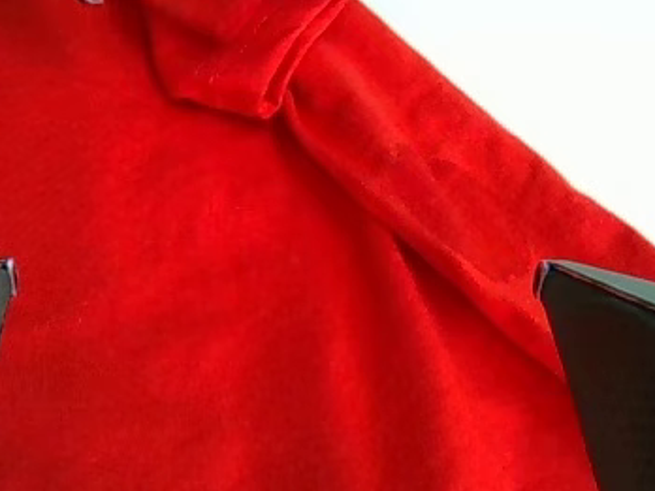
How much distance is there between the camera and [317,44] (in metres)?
0.218

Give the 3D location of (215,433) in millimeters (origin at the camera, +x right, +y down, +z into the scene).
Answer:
(-24, 40, 157)

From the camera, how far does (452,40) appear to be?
239mm

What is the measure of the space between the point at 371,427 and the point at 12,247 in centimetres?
9.4

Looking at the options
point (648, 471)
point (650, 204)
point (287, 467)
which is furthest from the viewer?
point (650, 204)

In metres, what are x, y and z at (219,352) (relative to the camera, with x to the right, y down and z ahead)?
(-0.025, 0.024, 0.167)

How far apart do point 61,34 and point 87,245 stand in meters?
0.074

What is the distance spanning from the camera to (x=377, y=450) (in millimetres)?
160

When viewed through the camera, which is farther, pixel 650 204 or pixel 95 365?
pixel 650 204

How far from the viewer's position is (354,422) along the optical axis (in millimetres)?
163

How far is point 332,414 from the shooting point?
0.163 metres

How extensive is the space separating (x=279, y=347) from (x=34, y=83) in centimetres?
10.3

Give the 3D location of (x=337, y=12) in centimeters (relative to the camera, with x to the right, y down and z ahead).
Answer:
(0.3, -7.1, 22.3)

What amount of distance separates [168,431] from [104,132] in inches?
3.32

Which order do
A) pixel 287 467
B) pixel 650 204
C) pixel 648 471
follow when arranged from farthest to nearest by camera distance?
pixel 650 204 > pixel 287 467 > pixel 648 471

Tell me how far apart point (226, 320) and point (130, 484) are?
1.65 inches

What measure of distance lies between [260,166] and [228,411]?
68 millimetres

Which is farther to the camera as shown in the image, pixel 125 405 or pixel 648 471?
pixel 125 405

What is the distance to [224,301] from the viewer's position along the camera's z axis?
173mm

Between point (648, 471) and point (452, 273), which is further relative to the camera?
point (452, 273)

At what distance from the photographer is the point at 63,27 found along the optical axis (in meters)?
0.210

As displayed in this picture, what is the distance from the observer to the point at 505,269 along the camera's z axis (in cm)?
18.9

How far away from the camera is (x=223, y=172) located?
0.194 metres
